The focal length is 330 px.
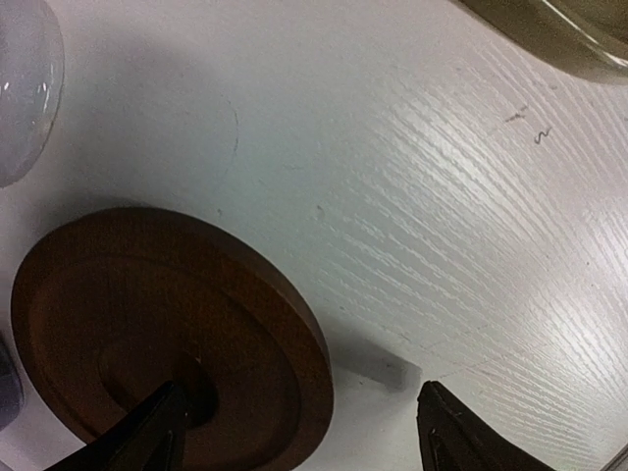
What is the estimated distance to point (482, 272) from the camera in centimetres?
8.7

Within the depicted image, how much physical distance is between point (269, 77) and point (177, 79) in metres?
0.02

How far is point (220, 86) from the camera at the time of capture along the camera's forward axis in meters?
0.07

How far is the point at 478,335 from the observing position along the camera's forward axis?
0.307ft

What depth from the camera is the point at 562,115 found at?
0.243ft

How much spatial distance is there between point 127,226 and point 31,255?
0.04 metres

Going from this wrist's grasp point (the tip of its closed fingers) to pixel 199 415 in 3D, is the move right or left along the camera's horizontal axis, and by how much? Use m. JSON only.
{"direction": "left", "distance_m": 0.033}

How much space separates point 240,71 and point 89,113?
0.04m

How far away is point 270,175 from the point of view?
0.08 metres

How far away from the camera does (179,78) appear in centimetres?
7.2

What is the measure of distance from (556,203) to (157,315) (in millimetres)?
120

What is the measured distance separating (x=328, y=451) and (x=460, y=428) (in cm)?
6.3

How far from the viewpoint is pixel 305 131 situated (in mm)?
76

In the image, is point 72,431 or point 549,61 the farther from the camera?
point 72,431

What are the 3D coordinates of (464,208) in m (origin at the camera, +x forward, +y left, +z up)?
(0.082, -0.043, 0.006)

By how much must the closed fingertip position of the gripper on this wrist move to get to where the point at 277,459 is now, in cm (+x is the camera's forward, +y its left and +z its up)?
(0.2, 0.9, -2.5)

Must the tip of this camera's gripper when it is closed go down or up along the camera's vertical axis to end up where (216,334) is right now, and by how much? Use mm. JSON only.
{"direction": "up", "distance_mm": 26}

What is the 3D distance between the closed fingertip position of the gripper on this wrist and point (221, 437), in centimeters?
3.2

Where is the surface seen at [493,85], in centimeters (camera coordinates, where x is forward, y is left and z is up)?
(7.2, -5.0, 3.8)

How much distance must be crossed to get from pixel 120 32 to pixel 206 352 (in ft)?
0.29

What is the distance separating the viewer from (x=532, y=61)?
7.0 centimetres

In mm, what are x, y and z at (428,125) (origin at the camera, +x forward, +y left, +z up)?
(76, -31, 26)

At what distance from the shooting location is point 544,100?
7.3cm

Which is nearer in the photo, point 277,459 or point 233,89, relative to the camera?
point 233,89
